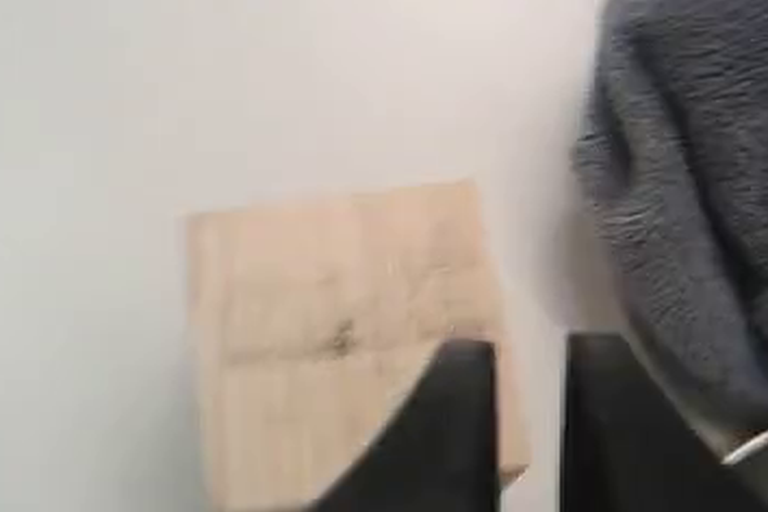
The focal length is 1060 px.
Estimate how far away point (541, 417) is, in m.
0.359
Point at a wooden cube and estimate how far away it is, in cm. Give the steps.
Pixel: (324, 298)
Opposite edges: (199, 370), (505, 330)
Apparent size = √((505 - 199)² + (370 - 330)²) = 309 px
Physical size ≈ 7.8 cm
Distance = focal length · physical size / apparent size = 1060 · 7.8 / 309 = 26.8 cm
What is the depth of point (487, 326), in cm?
28.1
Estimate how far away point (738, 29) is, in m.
0.323
